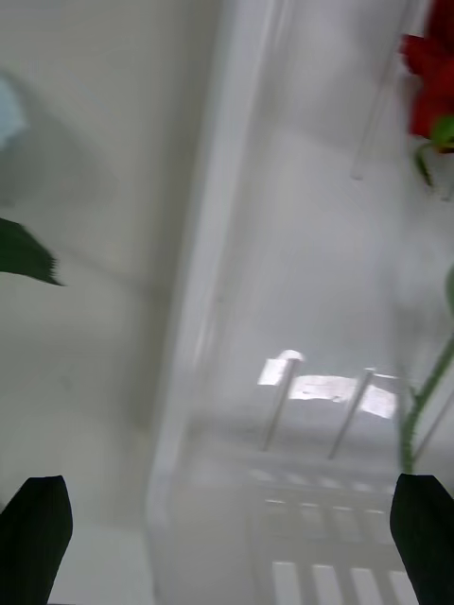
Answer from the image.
- The spot at pixel column 323, row 487 is it farther from camera than the spot at pixel column 294, row 557? Return a boolean.
- true
- Measure how far the spot at pixel column 323, row 487 and the spot at pixel column 152, row 520 are from each other. In cm, please.
- Just about 12.1 centimetres.
- Which is nearer to us in this shot, the spot at pixel column 152, row 520 or the spot at pixel column 96, row 535?
- The spot at pixel column 152, row 520 is closest.
- Tell me which of the spot at pixel column 351, row 191 and the spot at pixel column 237, row 462 is more distant from the lens.
- The spot at pixel column 237, row 462 is deeper.
